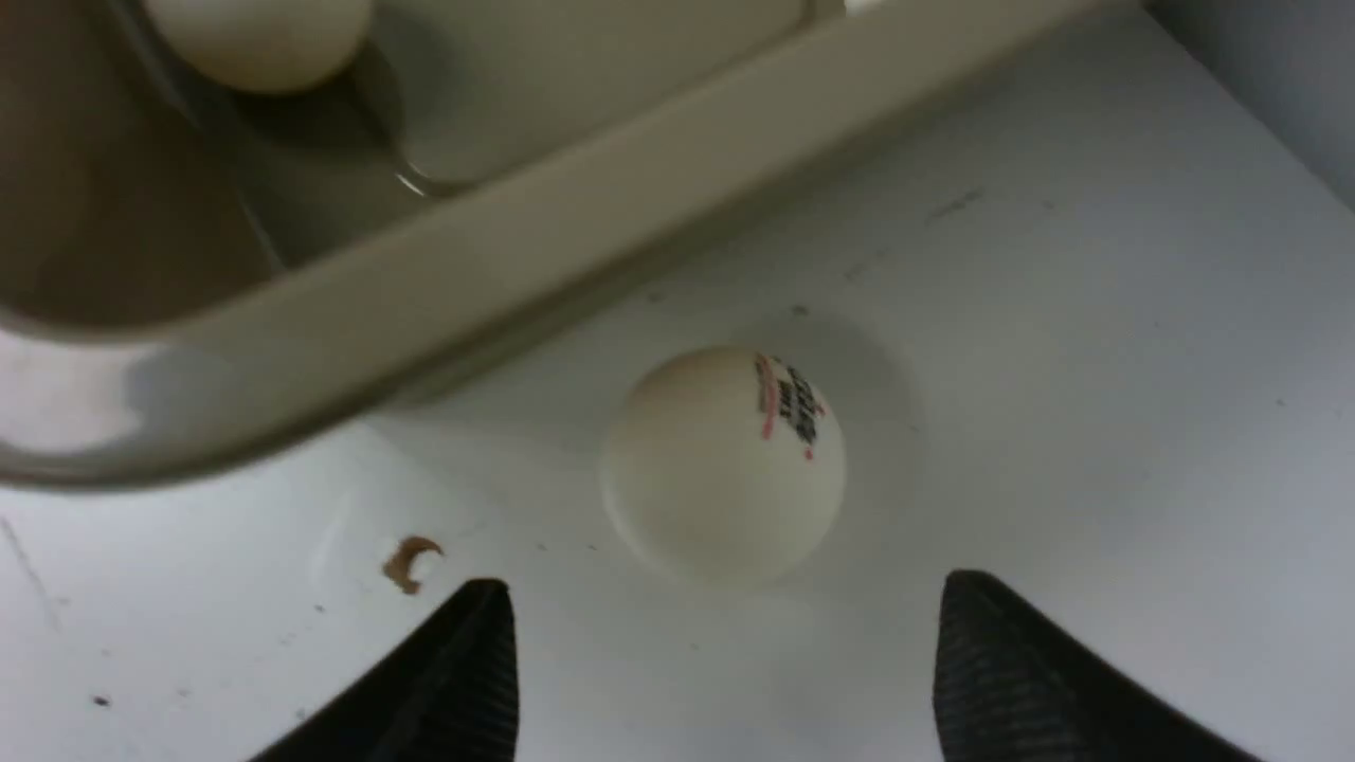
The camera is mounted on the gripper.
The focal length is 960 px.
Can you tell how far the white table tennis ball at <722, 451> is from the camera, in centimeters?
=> 13.7
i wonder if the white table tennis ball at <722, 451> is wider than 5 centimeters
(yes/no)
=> No
